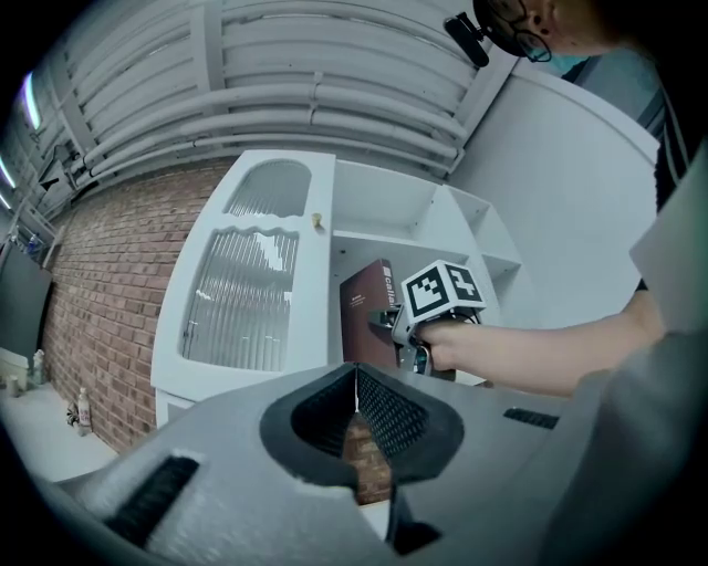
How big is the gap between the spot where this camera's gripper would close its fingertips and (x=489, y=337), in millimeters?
148

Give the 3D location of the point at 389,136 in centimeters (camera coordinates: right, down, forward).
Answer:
(22.3, -88.1, 80.8)

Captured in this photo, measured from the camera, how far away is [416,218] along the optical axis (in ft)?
2.20

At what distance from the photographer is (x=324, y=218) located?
325 millimetres

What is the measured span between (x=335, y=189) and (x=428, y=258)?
1.302ft

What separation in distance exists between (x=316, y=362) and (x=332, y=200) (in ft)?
1.08

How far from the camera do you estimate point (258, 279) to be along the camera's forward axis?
10.14 inches

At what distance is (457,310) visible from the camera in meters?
0.17

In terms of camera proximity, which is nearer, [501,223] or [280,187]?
[280,187]

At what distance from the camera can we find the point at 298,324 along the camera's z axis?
9.14 inches

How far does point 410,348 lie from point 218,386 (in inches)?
10.76

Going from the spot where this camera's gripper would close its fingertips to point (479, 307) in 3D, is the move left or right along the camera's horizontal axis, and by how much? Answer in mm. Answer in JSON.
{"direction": "right", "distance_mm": 147}

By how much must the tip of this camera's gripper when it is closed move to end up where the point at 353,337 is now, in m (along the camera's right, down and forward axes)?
(-0.007, 0.072, 0.251)

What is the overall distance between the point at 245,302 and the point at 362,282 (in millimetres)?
239

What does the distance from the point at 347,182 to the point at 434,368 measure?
58.5 cm

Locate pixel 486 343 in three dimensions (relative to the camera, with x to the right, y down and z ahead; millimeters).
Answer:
(147, 68, 150)

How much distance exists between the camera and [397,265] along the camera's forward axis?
456mm

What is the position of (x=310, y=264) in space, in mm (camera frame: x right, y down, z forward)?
(-72, -29, 276)

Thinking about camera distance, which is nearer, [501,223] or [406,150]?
[501,223]

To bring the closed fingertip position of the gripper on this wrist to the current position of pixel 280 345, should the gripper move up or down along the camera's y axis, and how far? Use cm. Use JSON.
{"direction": "down", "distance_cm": 4.0}

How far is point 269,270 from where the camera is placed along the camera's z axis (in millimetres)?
267

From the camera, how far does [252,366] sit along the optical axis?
0.20 metres

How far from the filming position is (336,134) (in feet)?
2.75

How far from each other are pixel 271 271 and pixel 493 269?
2.213 ft

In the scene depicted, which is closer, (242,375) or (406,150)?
(242,375)

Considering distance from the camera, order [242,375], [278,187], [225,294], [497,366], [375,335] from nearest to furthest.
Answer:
[497,366], [242,375], [225,294], [375,335], [278,187]

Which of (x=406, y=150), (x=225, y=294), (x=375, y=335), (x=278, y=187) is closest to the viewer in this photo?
(x=225, y=294)
